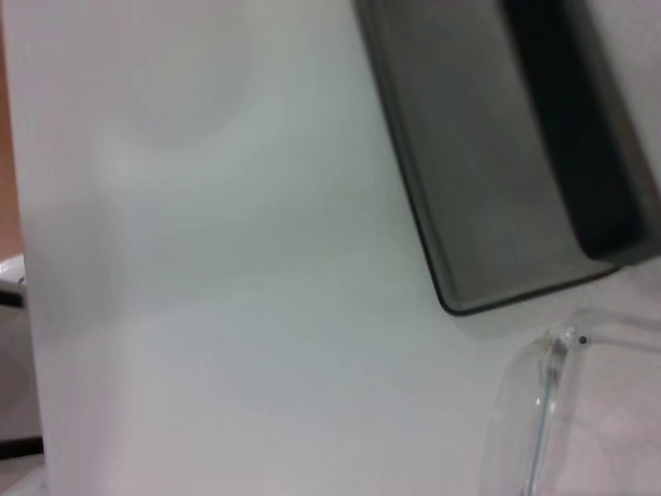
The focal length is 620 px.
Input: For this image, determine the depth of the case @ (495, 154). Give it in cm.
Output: Maybe 26.1 cm.
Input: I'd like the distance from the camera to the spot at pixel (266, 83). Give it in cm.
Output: 28.3 cm or so.
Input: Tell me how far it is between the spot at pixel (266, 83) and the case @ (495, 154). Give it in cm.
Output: It's about 10.6 cm.
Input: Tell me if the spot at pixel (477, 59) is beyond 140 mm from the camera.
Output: Yes
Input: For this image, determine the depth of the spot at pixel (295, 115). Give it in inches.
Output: It's roughly 11.0 in from the lens.
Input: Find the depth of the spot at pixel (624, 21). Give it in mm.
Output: Maybe 264 mm.
